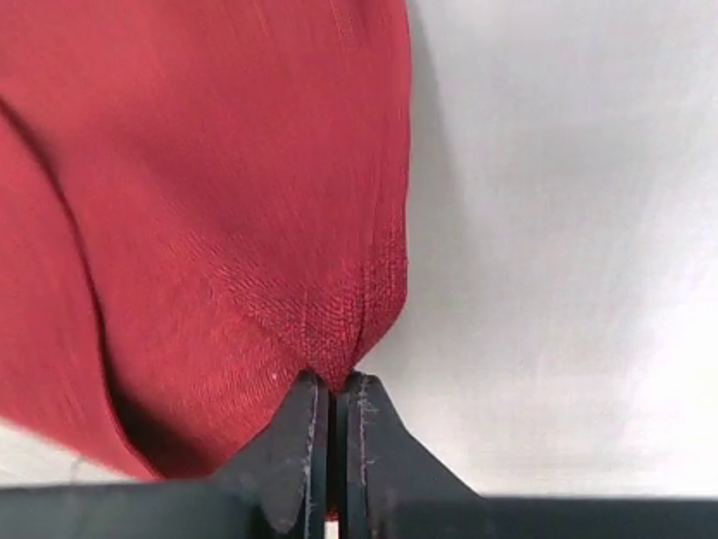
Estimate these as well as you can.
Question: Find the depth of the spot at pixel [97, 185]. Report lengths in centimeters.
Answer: 24.1

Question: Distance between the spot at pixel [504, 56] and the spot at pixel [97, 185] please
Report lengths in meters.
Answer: 0.148

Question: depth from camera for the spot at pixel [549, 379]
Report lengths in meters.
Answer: 0.231

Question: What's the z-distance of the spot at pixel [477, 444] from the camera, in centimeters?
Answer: 23.8

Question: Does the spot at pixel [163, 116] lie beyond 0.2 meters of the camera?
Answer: yes

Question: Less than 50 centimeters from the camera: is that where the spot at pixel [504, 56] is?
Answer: yes

